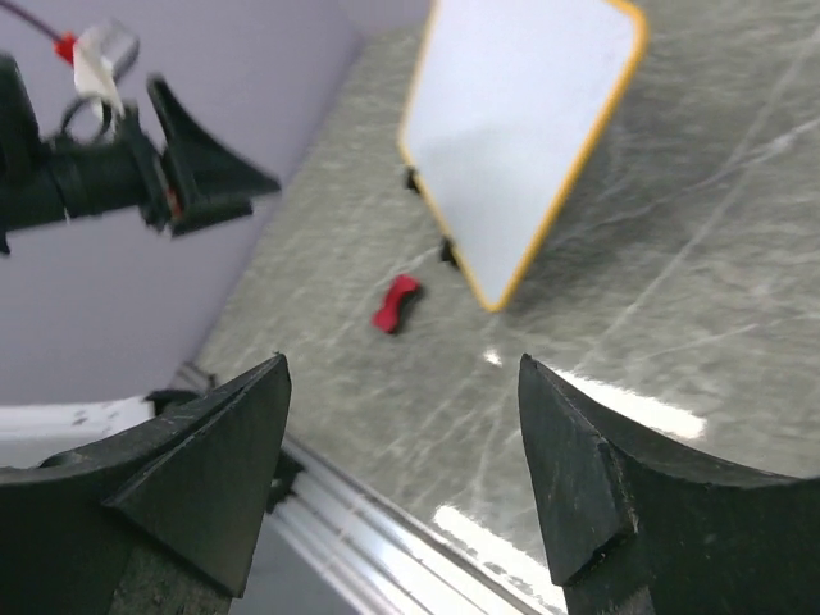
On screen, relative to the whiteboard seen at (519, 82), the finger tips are lower.
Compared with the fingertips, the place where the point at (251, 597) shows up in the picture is lower.
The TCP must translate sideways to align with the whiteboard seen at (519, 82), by 9.1 centimetres right.
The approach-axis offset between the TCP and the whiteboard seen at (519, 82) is 35.8 centimetres.
